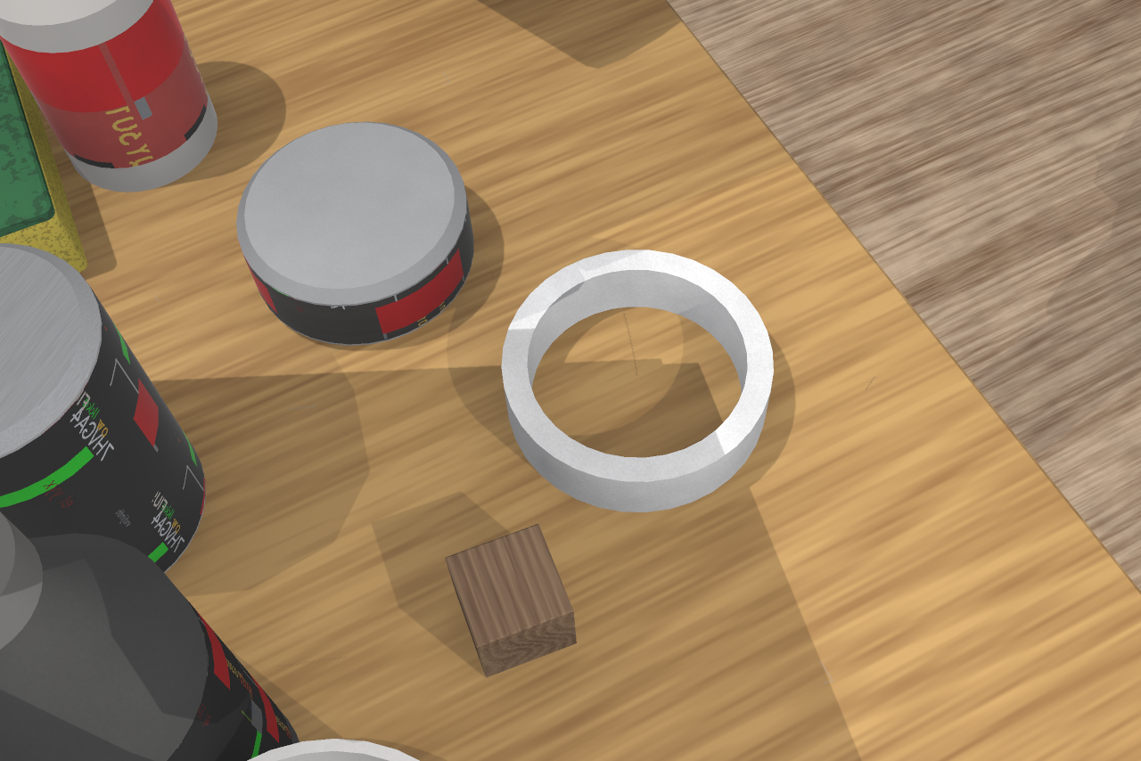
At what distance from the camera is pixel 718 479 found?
42.5 centimetres

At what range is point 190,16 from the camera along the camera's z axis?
0.558m

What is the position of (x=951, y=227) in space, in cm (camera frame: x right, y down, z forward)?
(46.9, -18.8, 153.7)

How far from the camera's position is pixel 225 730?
1.017 feet

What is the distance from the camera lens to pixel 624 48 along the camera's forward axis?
0.539 m

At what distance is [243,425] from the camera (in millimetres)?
451

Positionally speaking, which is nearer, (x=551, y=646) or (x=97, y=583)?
(x=97, y=583)

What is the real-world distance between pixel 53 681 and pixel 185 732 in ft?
0.144

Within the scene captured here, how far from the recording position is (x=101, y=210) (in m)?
0.503

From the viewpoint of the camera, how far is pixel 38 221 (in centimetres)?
45.6

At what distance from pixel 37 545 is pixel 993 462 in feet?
1.018

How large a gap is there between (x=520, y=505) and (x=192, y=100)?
21.3cm

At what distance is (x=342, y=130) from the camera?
474 millimetres

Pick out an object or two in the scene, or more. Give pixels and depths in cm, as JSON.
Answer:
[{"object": "can", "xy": [357, 233], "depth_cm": 44.9}]

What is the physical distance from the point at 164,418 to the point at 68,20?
14.7cm

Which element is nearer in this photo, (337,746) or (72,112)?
(337,746)

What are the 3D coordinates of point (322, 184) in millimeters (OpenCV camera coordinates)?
(-92, -73, 461)

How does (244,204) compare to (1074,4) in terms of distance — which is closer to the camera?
(244,204)
